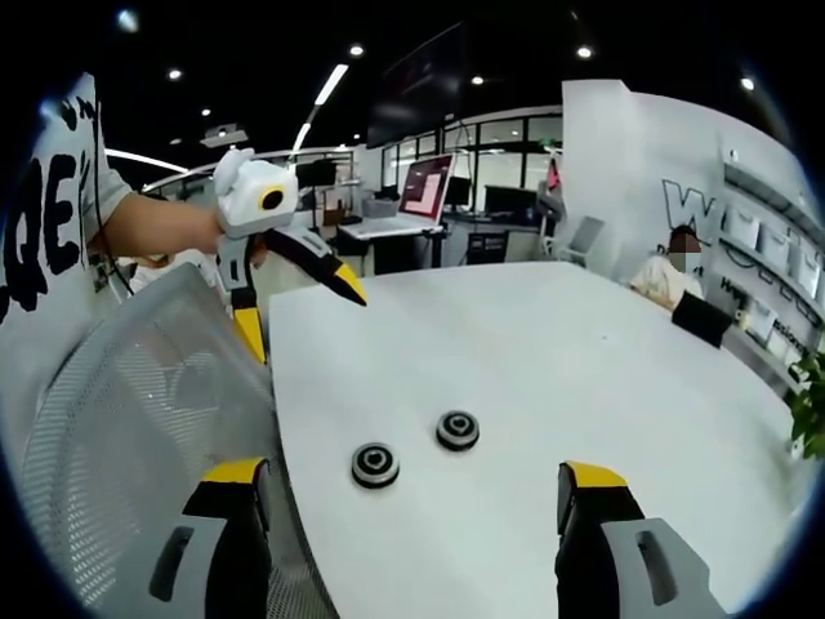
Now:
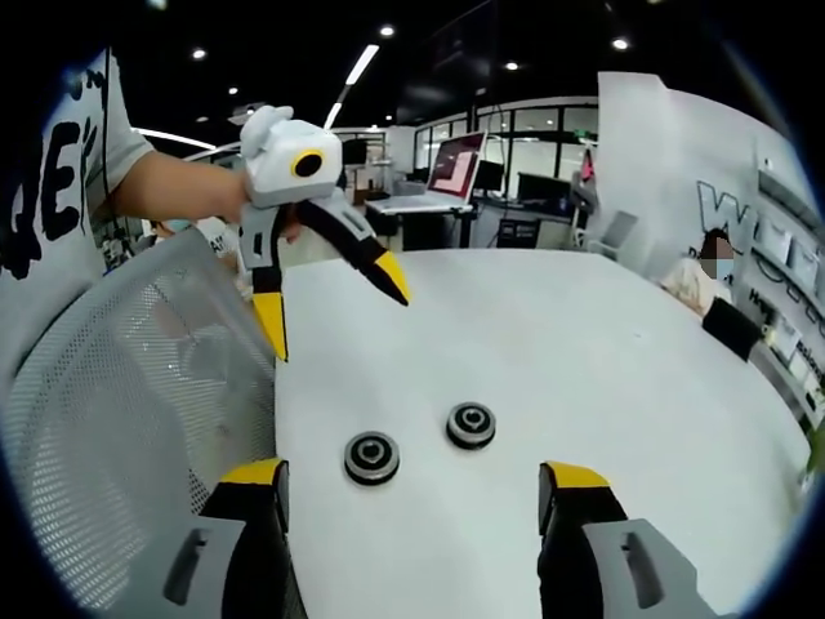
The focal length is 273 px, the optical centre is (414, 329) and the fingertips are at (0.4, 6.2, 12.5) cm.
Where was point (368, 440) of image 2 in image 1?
[371, 449]
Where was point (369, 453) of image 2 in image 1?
[373, 460]
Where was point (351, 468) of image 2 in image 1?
[358, 474]
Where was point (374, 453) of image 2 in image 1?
[377, 460]
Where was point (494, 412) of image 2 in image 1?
[476, 417]
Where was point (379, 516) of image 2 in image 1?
[385, 518]
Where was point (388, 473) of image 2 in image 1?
[390, 477]
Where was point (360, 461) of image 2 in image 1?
[366, 467]
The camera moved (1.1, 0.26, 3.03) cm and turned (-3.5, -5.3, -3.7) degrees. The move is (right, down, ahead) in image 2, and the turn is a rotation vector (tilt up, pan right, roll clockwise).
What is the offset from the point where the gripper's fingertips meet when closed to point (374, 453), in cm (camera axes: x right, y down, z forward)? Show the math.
In image 1: (377, 460)
Lens distortion: too large to triangulate
Depth by eye ≈ 18.8 cm
Right of the camera ≈ -3.0 cm
Down from the camera ≈ 9.2 cm
From the fingertips = (right, down, depth) − fingertips = (-3.0, 9.2, 18.8) − (0.4, 6.2, 12.5) = (-3.4, 3.0, 6.3) cm
Between the fingers? no
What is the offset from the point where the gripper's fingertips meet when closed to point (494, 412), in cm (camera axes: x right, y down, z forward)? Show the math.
In image 1: (476, 417)
Lens distortion: small
Without the rotation = (476, 417) rotated by (3.5, 5.3, 3.7) degrees = (496, 405)
Parallax in y = 405 − 412 = -7 px, too small to triangulate
Depth by eye ≈ 25.2 cm
Right of the camera ≈ 7.8 cm
Down from the camera ≈ 8.1 cm
From the fingertips = (right, down, depth) − fingertips = (7.8, 8.1, 25.2) − (0.4, 6.2, 12.5) = (7.4, 1.9, 12.7) cm
Between the fingers? no
